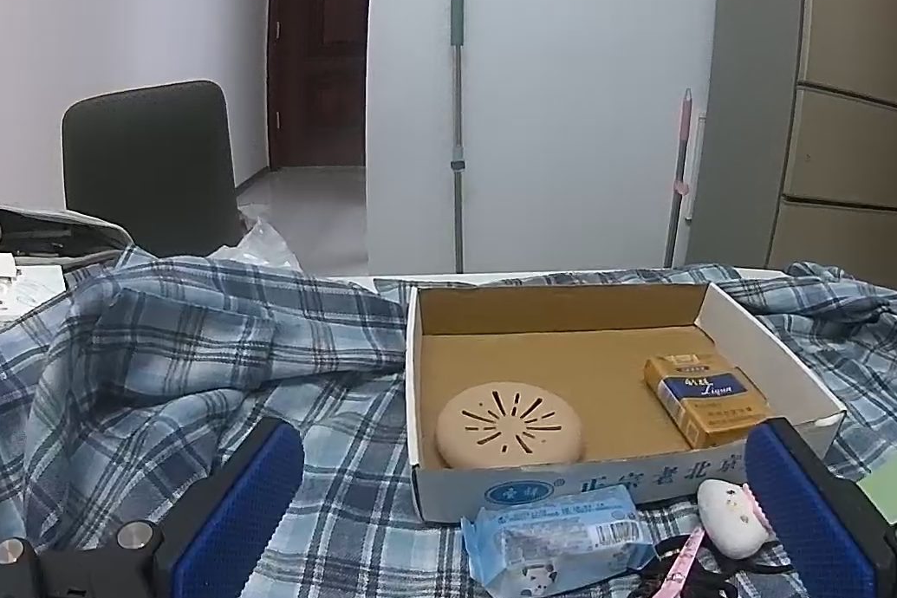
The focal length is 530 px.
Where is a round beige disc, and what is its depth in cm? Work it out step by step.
Pixel: (509, 426)
Opposite edges: (438, 425), (581, 425)
Apparent size = 581 - 438 = 143 px
Physical size ~ 7.8 cm
Depth = focal length * physical size / apparent size = 530 * 7.8 / 143 = 28.9 cm
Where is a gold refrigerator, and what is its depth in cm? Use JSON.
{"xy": [854, 29], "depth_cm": 90.0}
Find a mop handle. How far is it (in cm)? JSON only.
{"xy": [457, 115], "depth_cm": 135.9}
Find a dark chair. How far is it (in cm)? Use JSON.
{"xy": [150, 167], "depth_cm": 78.9}
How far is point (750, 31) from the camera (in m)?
1.139
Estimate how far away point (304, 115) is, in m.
3.728
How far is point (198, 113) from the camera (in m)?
0.832
